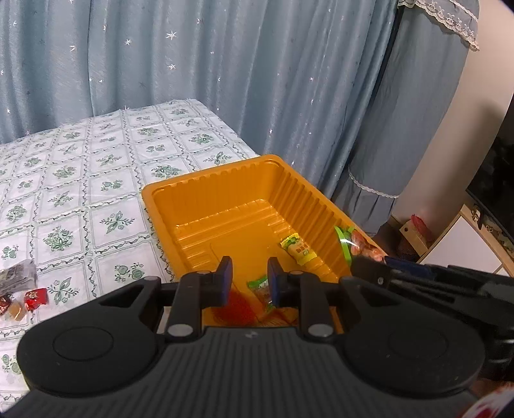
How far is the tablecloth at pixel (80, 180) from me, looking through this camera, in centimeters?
35.7 centimeters

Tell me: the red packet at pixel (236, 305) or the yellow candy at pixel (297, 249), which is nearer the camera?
the red packet

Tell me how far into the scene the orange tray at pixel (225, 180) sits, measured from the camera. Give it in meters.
0.338 meters

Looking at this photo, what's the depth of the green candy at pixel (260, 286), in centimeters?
26.1 centimeters

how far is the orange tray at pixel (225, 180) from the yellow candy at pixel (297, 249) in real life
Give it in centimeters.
13.8 centimeters

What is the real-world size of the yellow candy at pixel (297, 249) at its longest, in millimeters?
47 millimeters

